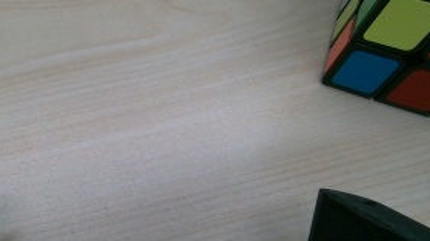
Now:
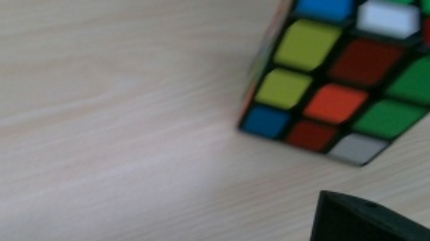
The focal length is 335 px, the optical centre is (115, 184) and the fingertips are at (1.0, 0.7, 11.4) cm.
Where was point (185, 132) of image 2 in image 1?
[257, 83]
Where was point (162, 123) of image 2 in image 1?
[230, 71]
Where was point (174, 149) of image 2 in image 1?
[245, 102]
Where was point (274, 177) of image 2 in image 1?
[366, 141]
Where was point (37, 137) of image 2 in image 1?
[81, 80]
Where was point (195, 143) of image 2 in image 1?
[270, 96]
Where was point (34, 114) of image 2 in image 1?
[78, 54]
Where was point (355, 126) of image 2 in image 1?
out of view
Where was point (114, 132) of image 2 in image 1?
[172, 79]
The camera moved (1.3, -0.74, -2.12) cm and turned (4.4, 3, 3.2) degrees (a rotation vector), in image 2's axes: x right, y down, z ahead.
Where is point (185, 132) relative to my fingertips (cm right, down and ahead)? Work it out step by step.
Same point in image 1: (257, 83)
Lens distortion: small
Without the rotation = (257, 83) rotated by (-4.4, -3, -3.2) degrees = (229, 105)
Shift in x = 229 − 185 = 44 px
Pixels from centre = 229 − 115 = 114 px
Depth = (focal length × move right − pixels from centre × move ahead) / shift = (335 × 1.3 − 114 × (-2.12)) / 44 = (435.5 − (-241.68)) / 44 = 677.18 / 44 = 15.4 cm
Right of the camera = (x − centre x) × depth / focal length = (185 − 115) × 15.4 / 335 = 3.2 cm
Down from the camera = (y − centre y) × depth / focal length = (132 − 184) × 15.4 / 335 = -2.4 cm
From the fingertips = (right, down, depth) − fingertips = (3.2, -2.4, 15.4) − (1.0, 0.7, 11.4) = (2.2, -3.1, 4.0) cm
Is that point where the fingertips would close? no
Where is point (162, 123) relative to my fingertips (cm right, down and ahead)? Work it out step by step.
Same point in image 1: (230, 71)
Lens distortion: small
Without the rotation = (230, 71) rotated by (-4.4, -3, -3.2) degrees = (203, 95)
Shift in x = 203 − 162 = 41 px
Pixels from centre = 203 − 115 = 88 px
Depth = (focal length × move right − pixels from centre × move ahead) / shift = (335 × 1.3 − 88 × (-2.12)) / 41 = (435.5 − (-186.56)) / 41 = 622.06 / 41 = 15.2 cm
Right of the camera = (x − centre x) × depth / focal length = (162 − 115) × 15.2 / 335 = 2.1 cm
Down from the camera = (y − centre y) × depth / focal length = (123 − 184) × 15.2 / 335 = -2.8 cm
From the fingertips = (right, down, depth) − fingertips = (2.1, -2.8, 15.2) − (1.0, 0.7, 11.4) = (1.1, -3.5, 3.8) cm
Is that point where the fingertips would close? no
